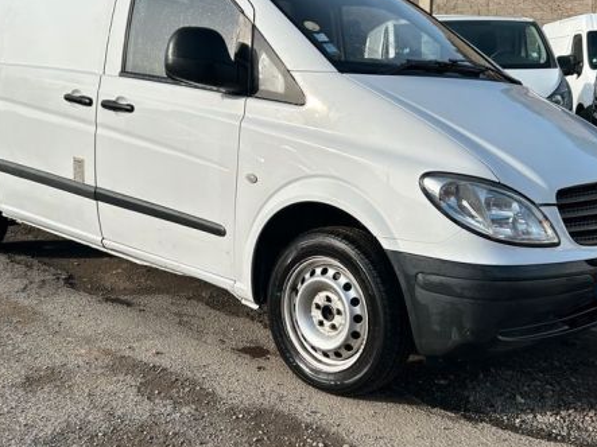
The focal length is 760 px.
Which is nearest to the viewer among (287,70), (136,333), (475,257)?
(475,257)

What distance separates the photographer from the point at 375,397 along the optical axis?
3303mm

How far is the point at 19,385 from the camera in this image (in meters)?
3.36

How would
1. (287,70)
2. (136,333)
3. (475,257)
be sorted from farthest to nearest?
(136,333)
(287,70)
(475,257)

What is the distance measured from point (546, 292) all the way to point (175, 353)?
71.1 inches

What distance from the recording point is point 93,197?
424 centimetres

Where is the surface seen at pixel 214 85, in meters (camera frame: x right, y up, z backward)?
(-0.38, 0.64, -3.47)

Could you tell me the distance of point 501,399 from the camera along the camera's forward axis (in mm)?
3338

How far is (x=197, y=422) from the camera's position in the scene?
307 cm

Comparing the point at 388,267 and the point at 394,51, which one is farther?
the point at 394,51

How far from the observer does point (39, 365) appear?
3.58 metres

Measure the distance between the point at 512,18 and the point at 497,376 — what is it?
6830mm

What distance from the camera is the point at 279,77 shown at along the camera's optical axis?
3388mm

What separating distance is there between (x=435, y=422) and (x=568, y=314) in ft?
2.25

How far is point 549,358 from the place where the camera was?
3763 millimetres

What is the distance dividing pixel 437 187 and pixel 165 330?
1.84 m

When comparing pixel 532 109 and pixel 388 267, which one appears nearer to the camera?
pixel 388 267

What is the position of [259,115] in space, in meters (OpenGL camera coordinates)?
(-0.18, 0.49, -3.40)

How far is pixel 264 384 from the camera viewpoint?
11.2 ft

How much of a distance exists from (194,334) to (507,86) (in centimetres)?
208

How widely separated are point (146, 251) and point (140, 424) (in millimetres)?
1190

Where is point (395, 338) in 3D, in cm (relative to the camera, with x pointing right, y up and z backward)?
(39, -46, -306)
